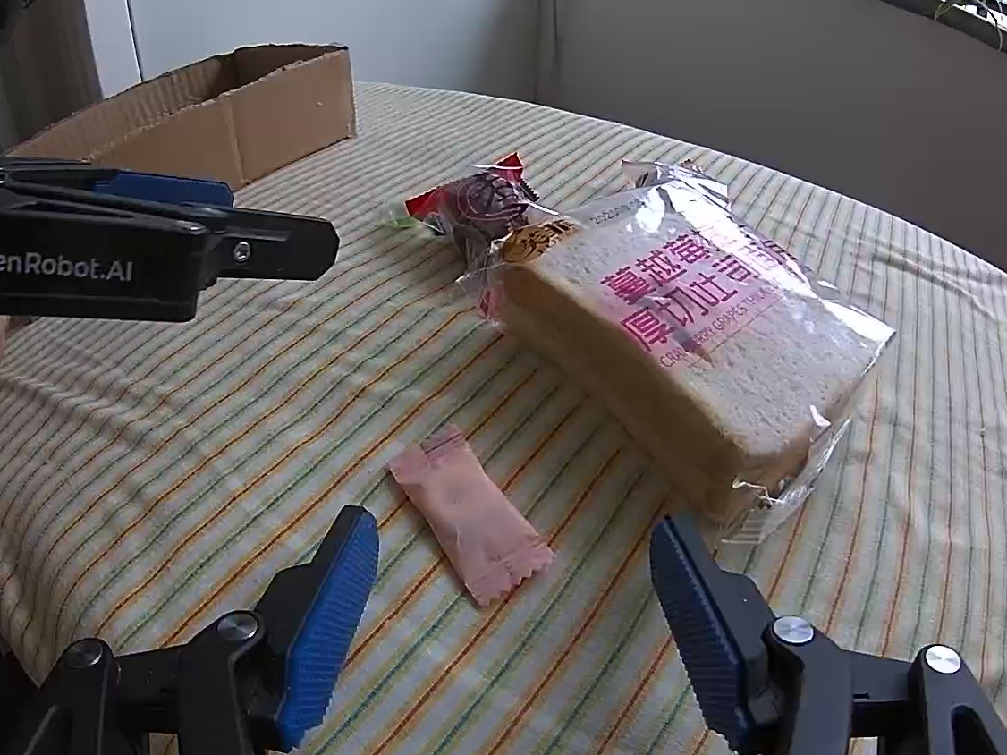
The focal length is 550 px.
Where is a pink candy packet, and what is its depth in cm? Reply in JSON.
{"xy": [472, 526], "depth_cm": 13.1}
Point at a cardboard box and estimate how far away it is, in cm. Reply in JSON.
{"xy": [255, 118], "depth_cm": 26.3}
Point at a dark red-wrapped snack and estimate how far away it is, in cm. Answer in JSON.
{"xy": [480, 204], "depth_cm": 20.4}
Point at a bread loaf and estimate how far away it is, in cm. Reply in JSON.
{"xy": [694, 334], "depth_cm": 13.9}
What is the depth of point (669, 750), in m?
0.09
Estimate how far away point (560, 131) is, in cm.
33.7
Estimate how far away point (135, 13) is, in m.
0.28
